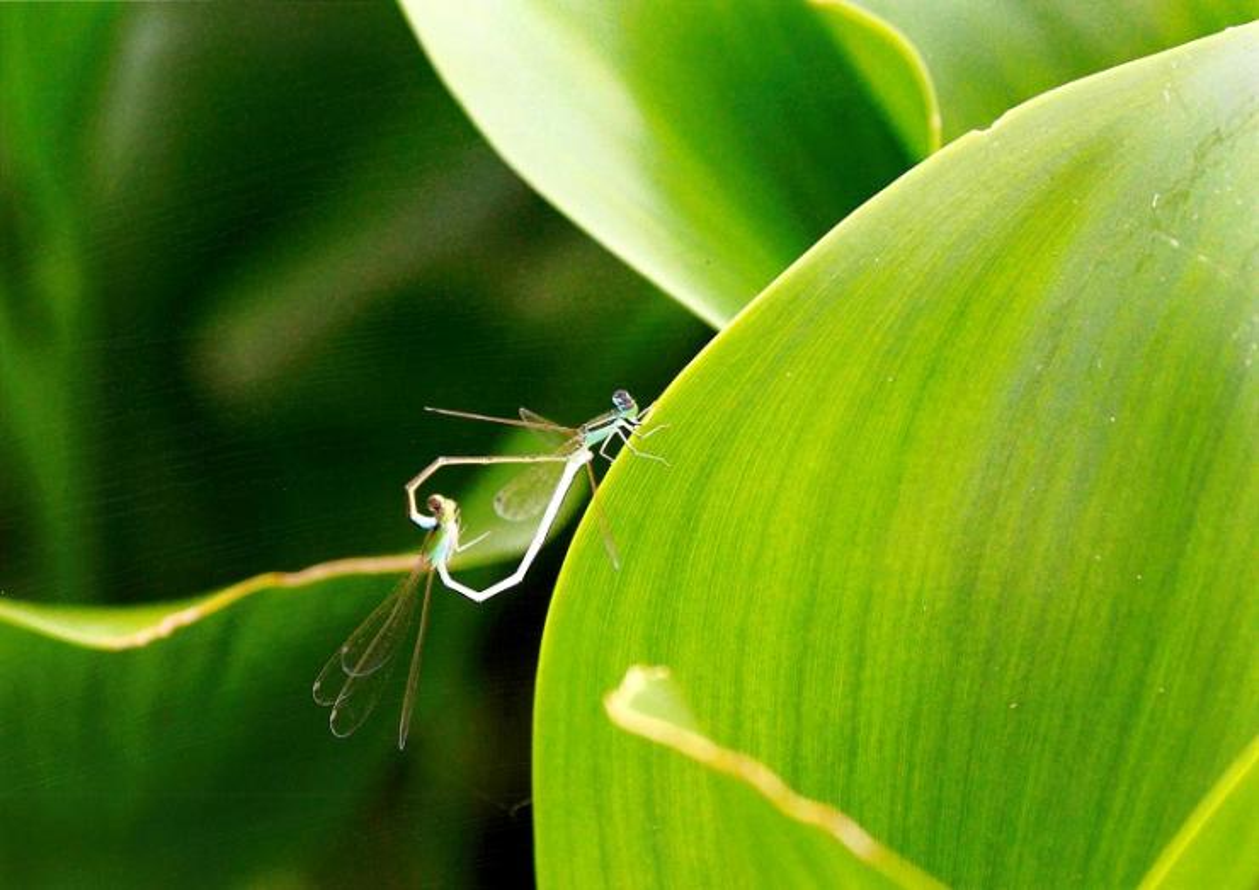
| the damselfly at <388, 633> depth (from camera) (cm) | 17.7 |
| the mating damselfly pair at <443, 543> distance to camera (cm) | 17.6 |
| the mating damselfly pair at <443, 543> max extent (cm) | 4.2 |
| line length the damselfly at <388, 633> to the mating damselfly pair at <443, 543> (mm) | 10 |
